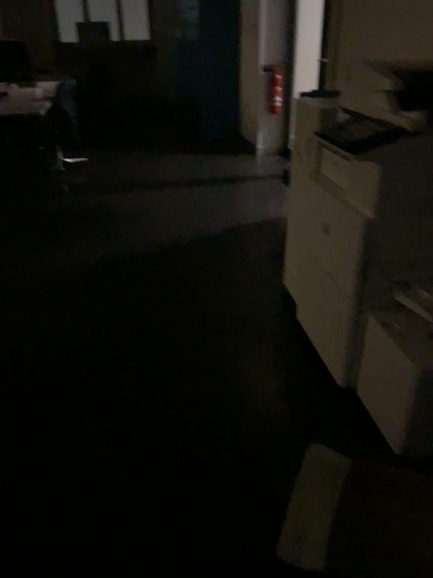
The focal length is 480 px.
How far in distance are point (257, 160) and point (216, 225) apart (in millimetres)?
1515

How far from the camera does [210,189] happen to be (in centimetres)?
439

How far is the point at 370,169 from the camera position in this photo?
169cm

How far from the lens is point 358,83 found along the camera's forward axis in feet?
5.91

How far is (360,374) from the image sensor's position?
69.8 inches

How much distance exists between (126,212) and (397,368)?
286 centimetres

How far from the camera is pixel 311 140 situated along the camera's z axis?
6.72 ft

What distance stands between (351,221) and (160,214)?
7.92 ft

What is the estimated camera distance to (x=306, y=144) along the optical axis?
2.04 metres

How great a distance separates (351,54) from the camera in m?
2.93

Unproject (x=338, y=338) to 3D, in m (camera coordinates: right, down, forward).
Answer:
(0.47, 0.22, 1.86)

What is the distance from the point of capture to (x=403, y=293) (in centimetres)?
170

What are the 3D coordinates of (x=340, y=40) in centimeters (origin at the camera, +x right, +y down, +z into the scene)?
(79, -153, 305)

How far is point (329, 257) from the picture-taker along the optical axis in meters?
1.83

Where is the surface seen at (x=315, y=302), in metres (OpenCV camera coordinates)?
(0.41, 0.08, 1.98)
